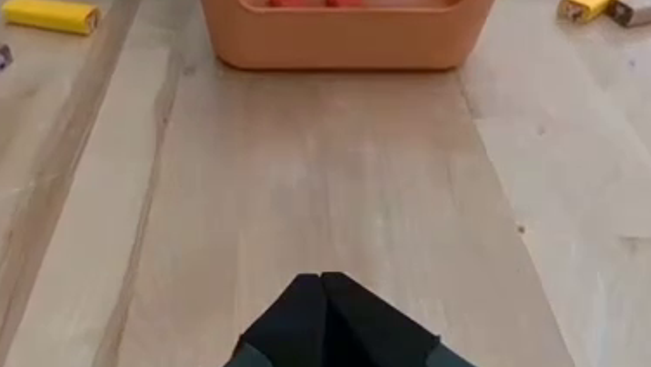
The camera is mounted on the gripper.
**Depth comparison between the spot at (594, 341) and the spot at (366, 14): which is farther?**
The spot at (366, 14).

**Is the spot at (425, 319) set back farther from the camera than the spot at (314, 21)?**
No.

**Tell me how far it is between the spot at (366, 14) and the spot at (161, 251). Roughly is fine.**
8 inches.

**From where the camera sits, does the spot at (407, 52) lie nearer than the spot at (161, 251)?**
No.

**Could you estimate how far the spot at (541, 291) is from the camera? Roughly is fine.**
10 inches.

